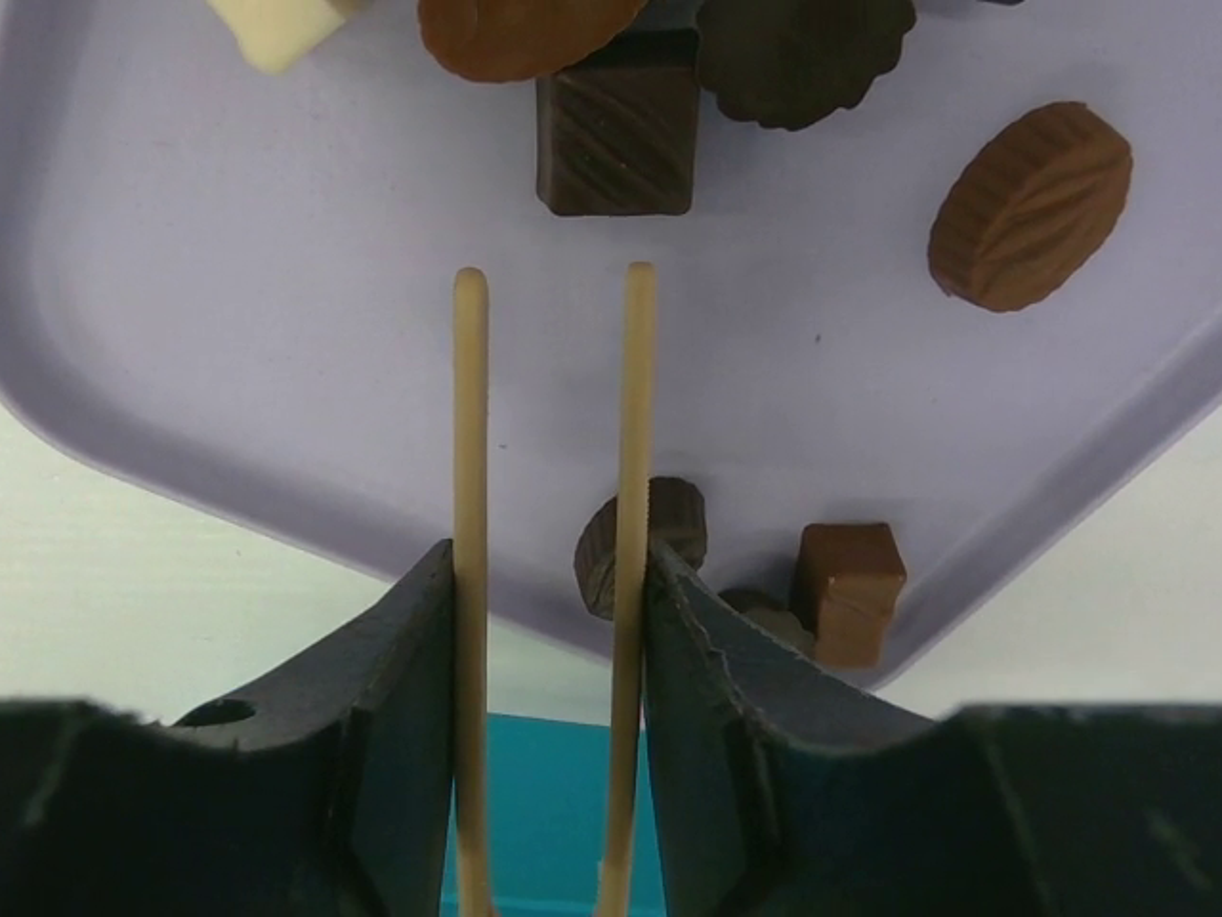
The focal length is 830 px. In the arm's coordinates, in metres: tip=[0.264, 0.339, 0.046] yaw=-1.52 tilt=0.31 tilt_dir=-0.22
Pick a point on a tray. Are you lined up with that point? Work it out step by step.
Tray: at (222, 220)
Where the gripper would land: (538, 451)
Error right in the image ~ -0.055 m
Error up in the image ~ 0.052 m
Image right, in the arm's axes = (cos(yaw), sin(yaw)) = (cos(-1.52), sin(-1.52)) = (0.051, -0.999)
Image up, in the arm's axes = (-sin(yaw), cos(yaw)) = (0.999, 0.051)
Move = error right * image right + error up * image up = -0.055 * (0.051, -0.999) + 0.052 * (0.999, 0.051) = (0.049, 0.058) m
New position = tip + move = (0.264, 0.339) + (0.049, 0.058) = (0.313, 0.397) m
Length of the move = sqrt(0.049**2 + 0.058**2) = 0.076 m
Lined up (within 0.02 m)? 0.076 >= 0.02, so no
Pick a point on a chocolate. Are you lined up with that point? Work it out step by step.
Chocolate: at (1032, 205)
Where the gripper would land: (538, 451)
Error right in the image ~ 0.082 m
Error up in the image ~ 0.057 m
Image right, in the arm's axes = (cos(yaw), sin(yaw)) = (cos(-1.52), sin(-1.52)) = (0.051, -0.999)
Image up, in the arm's axes = (-sin(yaw), cos(yaw)) = (0.999, 0.051)
Move = error right * image right + error up * image up = 0.082 * (0.051, -0.999) + 0.057 * (0.999, 0.051) = (0.061, -0.079) m
New position = tip + move = (0.264, 0.339) + (0.061, -0.079) = (0.325, 0.260) m
Length of the move = sqrt(0.061**2 + (-0.079)**2) = 0.100 m
Lined up (within 0.02 m)? 0.100 >= 0.02, so no
